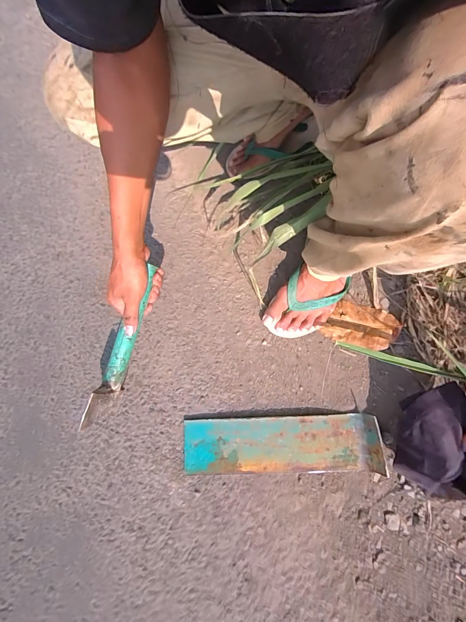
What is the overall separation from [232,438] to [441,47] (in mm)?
523

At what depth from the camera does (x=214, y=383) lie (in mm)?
559

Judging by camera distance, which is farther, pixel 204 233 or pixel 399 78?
pixel 204 233

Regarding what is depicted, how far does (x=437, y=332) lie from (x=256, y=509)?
44.0 cm

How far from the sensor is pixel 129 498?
50.5 cm

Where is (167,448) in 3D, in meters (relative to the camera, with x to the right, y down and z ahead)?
(-0.115, 0.243, 0.529)

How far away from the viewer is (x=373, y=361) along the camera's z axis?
557mm

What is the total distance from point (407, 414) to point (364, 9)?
49.0 cm

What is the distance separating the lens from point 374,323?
1.842 ft

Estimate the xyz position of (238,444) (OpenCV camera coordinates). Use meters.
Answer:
(0.009, 0.231, 0.519)

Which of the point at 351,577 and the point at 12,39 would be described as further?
the point at 12,39

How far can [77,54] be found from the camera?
41.8cm

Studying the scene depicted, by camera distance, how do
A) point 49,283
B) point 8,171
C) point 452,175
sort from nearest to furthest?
1. point 452,175
2. point 49,283
3. point 8,171

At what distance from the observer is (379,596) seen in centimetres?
45.9

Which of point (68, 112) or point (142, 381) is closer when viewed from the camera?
point (68, 112)

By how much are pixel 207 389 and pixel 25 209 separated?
1.956 feet

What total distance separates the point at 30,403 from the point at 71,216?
413mm

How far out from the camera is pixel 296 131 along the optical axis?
0.64m

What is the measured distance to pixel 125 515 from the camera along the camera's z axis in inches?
19.57

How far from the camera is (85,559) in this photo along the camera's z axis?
478mm

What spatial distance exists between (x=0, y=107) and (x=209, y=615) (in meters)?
1.19

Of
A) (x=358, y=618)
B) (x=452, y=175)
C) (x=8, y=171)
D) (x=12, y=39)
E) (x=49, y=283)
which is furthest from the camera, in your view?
(x=12, y=39)

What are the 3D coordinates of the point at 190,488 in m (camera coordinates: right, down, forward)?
(-0.071, 0.301, 0.508)
